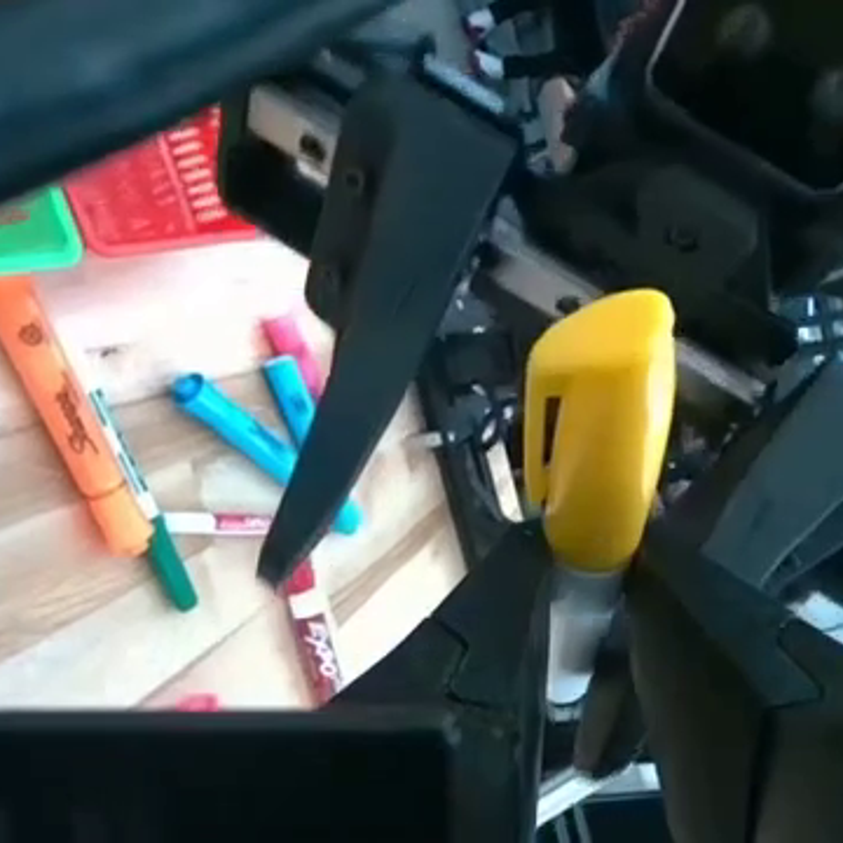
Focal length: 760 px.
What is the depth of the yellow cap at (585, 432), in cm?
8.6
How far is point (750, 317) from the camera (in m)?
0.145
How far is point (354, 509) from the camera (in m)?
0.487
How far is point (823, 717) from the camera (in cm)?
5.6
